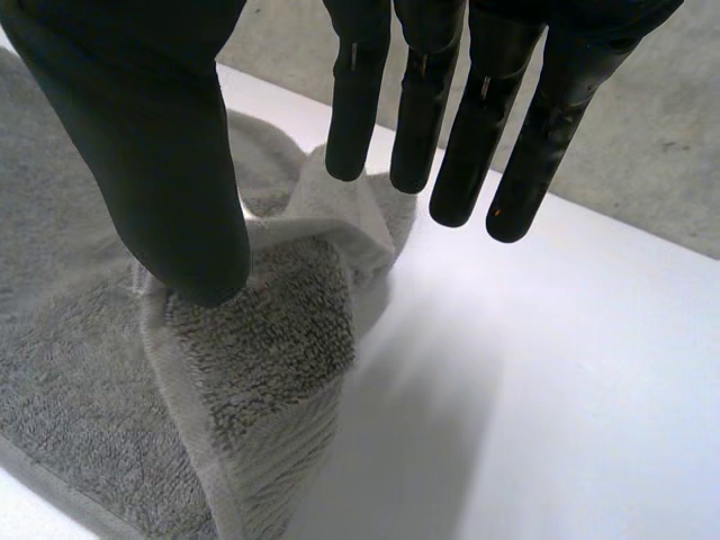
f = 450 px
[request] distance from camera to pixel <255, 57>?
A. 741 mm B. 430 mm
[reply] A
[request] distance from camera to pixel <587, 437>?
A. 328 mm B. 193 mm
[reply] A
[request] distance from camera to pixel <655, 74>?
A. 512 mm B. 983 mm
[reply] A
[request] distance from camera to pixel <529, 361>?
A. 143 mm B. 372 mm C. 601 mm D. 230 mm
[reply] B
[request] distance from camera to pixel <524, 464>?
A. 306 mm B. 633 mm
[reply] A
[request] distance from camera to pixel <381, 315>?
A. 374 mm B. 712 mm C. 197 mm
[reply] A
